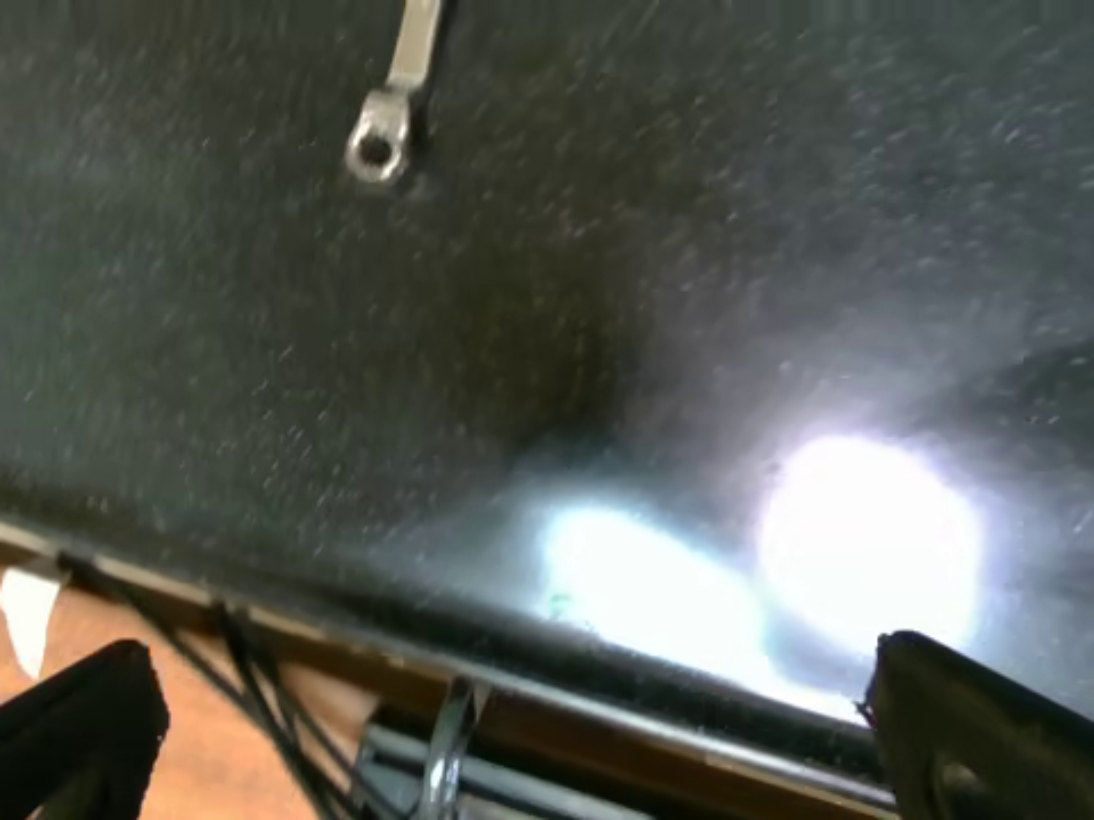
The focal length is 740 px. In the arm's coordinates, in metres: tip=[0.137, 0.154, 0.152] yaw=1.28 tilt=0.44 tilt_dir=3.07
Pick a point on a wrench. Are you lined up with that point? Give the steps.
Wrench: at (379, 146)
Spot straight below the gripper: (573, 506)
Error right in the image ~ -0.064 m
Error up in the image ~ 0.117 m
Image right, in the arm's axes = (cos(yaw), sin(yaw)) = (cos(1.28), sin(1.28)) = (0.287, 0.958)
Image up, in the arm's axes = (-sin(yaw), cos(yaw)) = (-0.958, 0.287)
Move = error right * image right + error up * image up = -0.064 * (0.287, 0.958) + 0.117 * (-0.958, 0.287) = (-0.130, -0.028) m
Target = tip + move = (0.137, 0.154) + (-0.130, -0.028) = (0.007, 0.126) m
Length of the move = sqrt((-0.130)**2 + (-0.028)**2) = 0.133 m
Lined up (within 0.02 m)? 0.133 >= 0.02, so no
